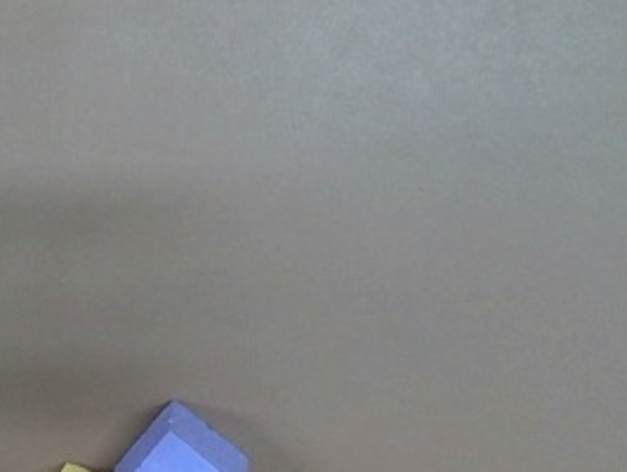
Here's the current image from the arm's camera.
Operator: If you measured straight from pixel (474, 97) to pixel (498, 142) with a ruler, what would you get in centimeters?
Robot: 2.9
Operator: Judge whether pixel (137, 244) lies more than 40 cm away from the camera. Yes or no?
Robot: yes
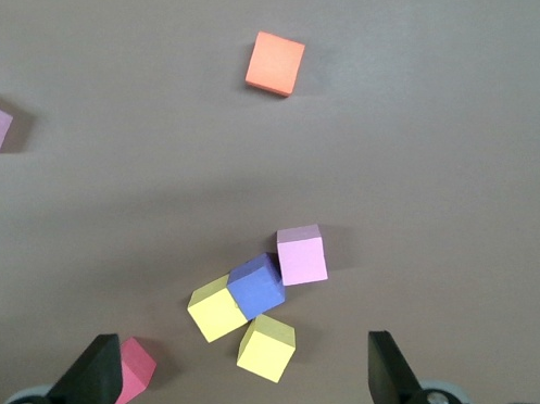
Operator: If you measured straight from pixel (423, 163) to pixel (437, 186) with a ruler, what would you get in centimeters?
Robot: 4.0
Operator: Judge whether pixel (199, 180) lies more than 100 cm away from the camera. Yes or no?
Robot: no
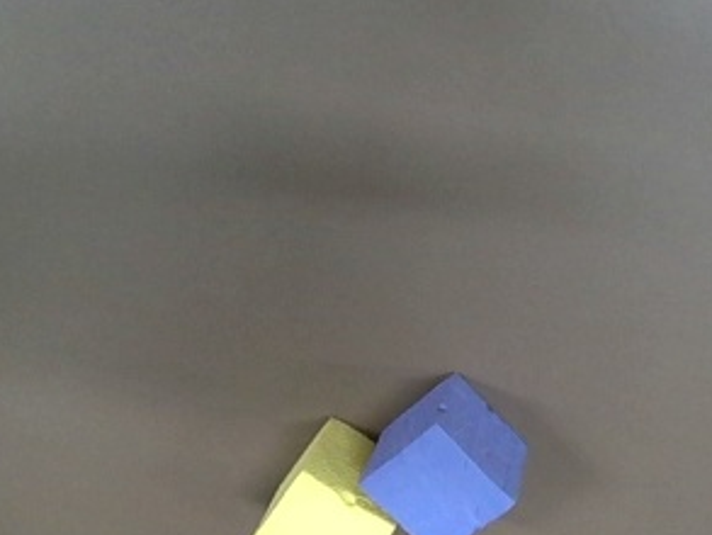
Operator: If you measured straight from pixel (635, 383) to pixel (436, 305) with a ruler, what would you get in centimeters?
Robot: 11.4
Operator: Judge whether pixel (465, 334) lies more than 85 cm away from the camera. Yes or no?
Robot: no
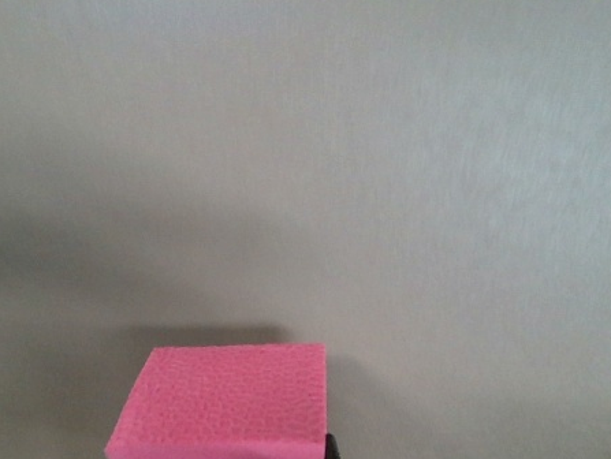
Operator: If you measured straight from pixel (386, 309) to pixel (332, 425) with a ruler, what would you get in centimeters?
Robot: 5.1
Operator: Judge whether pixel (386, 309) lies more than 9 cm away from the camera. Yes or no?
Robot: yes
